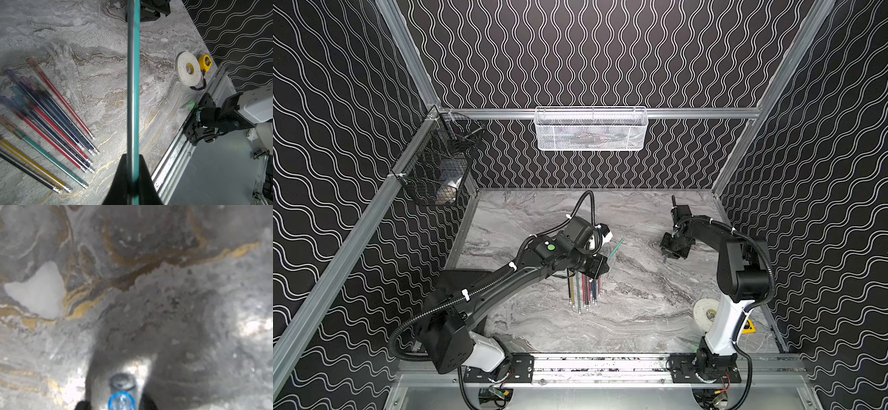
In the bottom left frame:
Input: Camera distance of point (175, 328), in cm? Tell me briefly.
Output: From the viewpoint of this photo, point (175, 328) is 8.6cm away.
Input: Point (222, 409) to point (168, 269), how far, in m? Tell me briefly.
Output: The segment joining point (222, 409) and point (168, 269) has a length of 0.052m.
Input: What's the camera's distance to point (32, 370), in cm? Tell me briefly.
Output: Point (32, 370) is at a depth of 9.9cm.
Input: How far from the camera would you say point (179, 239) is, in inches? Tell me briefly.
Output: The range from the camera to point (179, 239) is 2.9in.
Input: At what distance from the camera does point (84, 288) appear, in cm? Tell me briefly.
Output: Seen from the camera, point (84, 288) lies at a depth of 8.2cm.
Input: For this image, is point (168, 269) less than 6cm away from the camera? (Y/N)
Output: N
